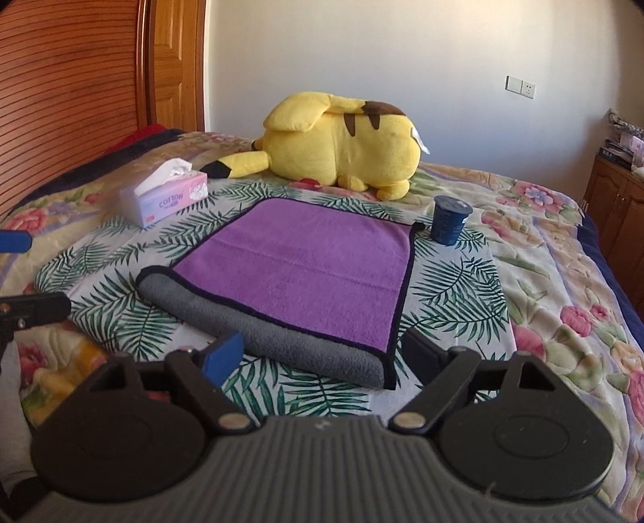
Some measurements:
**depth from camera for pixel column 375, row 103
Roughly is fine.**
Its depth is about 0.61 m.

**Tell me how much more distant pixel column 313, row 85 is than pixel column 519, row 64. Roughly is fine.**
About 0.46 m further away.

**Can you tell me which is farther away, pixel column 317, row 404 or pixel column 373, row 485?**
It would be pixel column 317, row 404.

**In three-dimensional space, how far apart are pixel column 313, row 85 and pixel column 519, row 64? Roughly is fine.**
The distance is about 1.18 m.

**Tell me which of pixel column 492, row 48 and pixel column 345, row 43 is more distant from the lens.**
Pixel column 345, row 43, I'd say.

